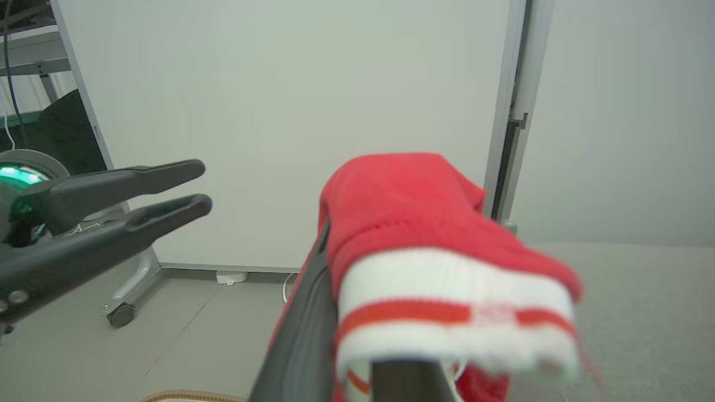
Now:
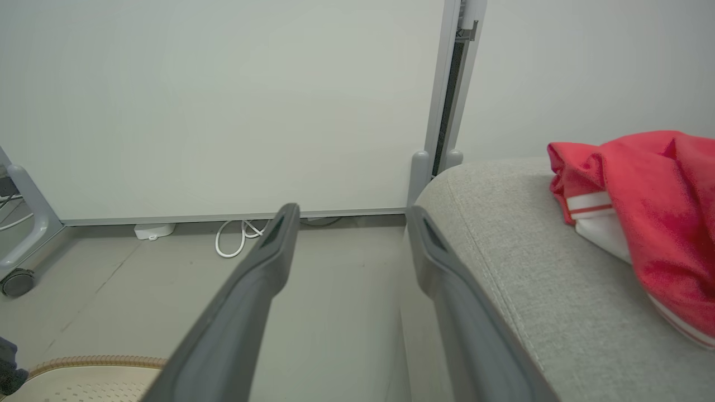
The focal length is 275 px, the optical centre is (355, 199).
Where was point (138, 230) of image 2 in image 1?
[219, 275]
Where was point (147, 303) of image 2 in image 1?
[224, 344]
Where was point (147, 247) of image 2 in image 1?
[224, 291]
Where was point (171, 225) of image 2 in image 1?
[244, 273]
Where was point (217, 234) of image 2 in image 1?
[283, 284]
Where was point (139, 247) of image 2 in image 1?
[219, 290]
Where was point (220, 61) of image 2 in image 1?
[307, 147]
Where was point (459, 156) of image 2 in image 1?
[514, 227]
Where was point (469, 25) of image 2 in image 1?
[519, 117]
